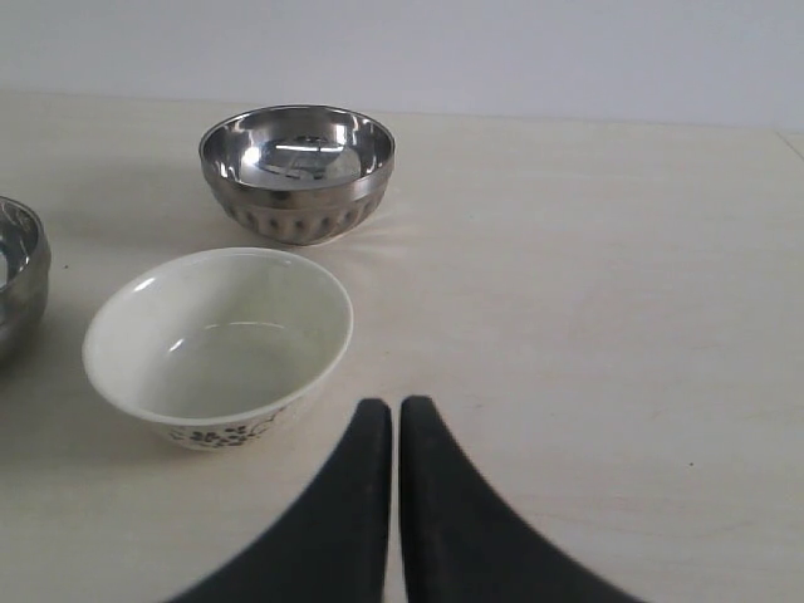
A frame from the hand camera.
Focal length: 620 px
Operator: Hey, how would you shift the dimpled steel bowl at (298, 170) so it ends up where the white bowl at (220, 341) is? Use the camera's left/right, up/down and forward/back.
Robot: left by 1.1 inches, down by 4.7 inches, back by 4.3 inches
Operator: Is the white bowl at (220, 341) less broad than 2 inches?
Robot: no
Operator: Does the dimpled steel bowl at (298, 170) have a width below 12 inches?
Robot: yes
